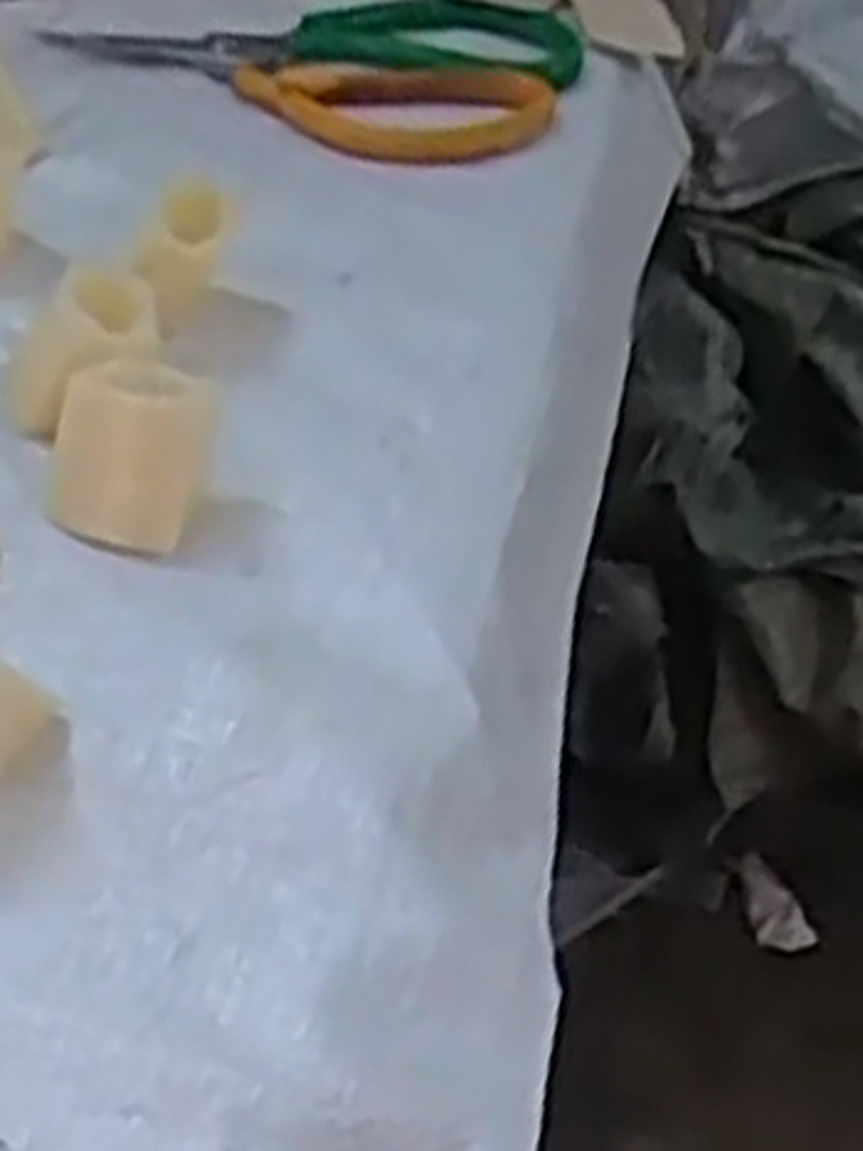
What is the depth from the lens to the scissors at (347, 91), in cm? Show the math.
Edges: (42, 37), (582, 37)
Actual size parallel to the image plane ~ 18.4 cm
Size in pixels = 582 - 42 = 540 px
Focal length ~ 1960 px
Depth = focal length * actual size / size in pixels = 1960 * 18.4 / 540 = 66.8 cm
